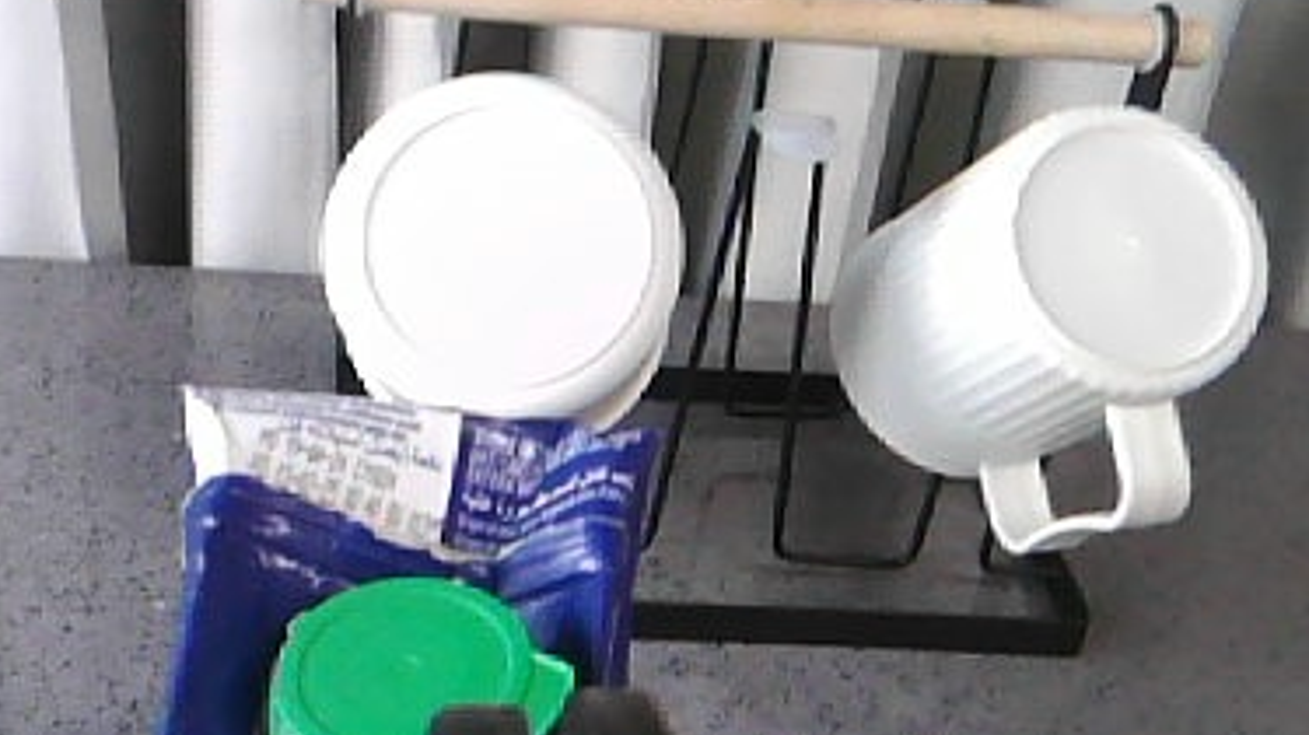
[INFO] the mug @ <1079, 278> depth: 406 millimetres.
[INFO] lens-to-green cap distance: 199 millimetres.
[INFO] the mug @ <1079, 278> width (real): 112 millimetres.
